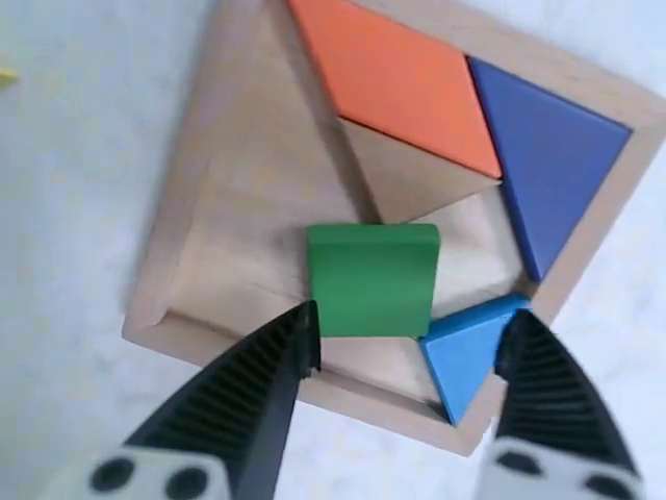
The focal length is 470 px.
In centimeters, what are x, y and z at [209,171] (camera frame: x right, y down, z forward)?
(-3.9, -2.3, 13.7)

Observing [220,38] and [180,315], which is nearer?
[220,38]

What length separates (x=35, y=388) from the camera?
0.158m

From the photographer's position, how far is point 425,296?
139 millimetres

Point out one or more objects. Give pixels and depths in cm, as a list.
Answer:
- green square (372, 279): 13.7 cm
- light-blue triangle (469, 348): 14.9 cm
- tray (165, 235): 14.1 cm

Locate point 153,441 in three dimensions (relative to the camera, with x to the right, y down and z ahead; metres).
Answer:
(-0.032, 0.032, 0.079)

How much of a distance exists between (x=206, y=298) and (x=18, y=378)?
0.071 meters

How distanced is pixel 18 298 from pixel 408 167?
5.04 inches

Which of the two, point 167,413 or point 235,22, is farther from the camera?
point 235,22

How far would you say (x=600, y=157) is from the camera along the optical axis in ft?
0.431

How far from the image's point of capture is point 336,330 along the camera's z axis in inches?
5.71

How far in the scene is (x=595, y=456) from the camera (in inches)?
3.12

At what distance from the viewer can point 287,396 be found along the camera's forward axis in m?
0.109

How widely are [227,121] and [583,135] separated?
0.099m

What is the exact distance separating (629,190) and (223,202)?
0.387 ft

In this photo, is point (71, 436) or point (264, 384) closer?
point (264, 384)

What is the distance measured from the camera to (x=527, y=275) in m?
0.149

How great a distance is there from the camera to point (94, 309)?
0.150 metres
